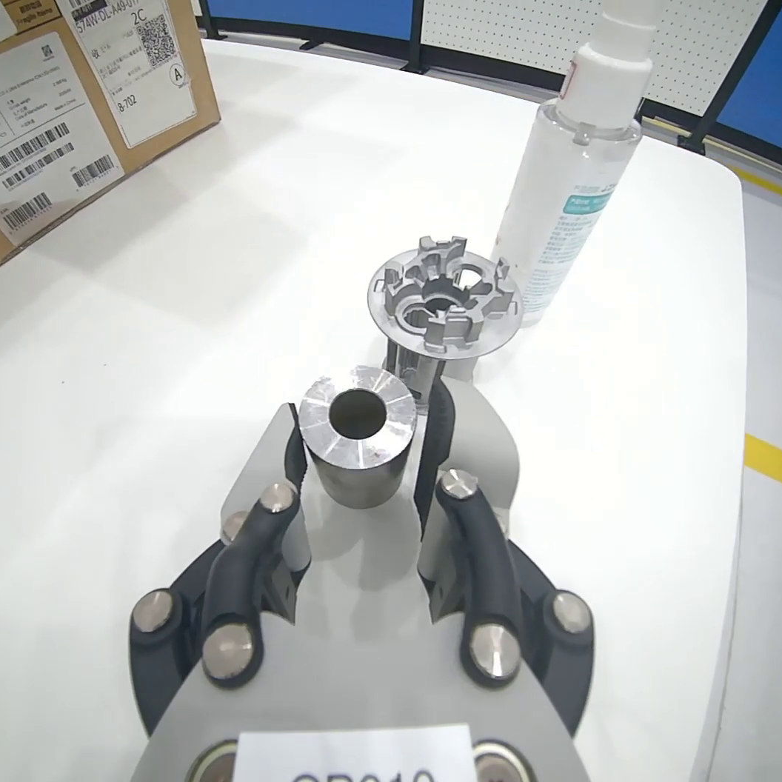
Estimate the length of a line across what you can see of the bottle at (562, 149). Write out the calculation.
True span ≈ 3.8 cm
Edge pixels: (530, 133), (621, 179)
Span in pixels = √((621 − 530)² + (179 − 133)²) = 102 px
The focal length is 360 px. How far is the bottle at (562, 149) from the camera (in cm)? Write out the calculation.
Depth = focal length × true span ÷ span in pixels = 360 × 3.8 ÷ 102 = 13.4 cm
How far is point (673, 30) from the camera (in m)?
1.355
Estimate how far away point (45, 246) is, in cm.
22.7
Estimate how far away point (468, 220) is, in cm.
24.2
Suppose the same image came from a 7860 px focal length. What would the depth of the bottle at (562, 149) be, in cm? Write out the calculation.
Depth = focal length × true span ÷ span in pixels = 7860 × 3.8 ÷ 102 = 292.8 cm
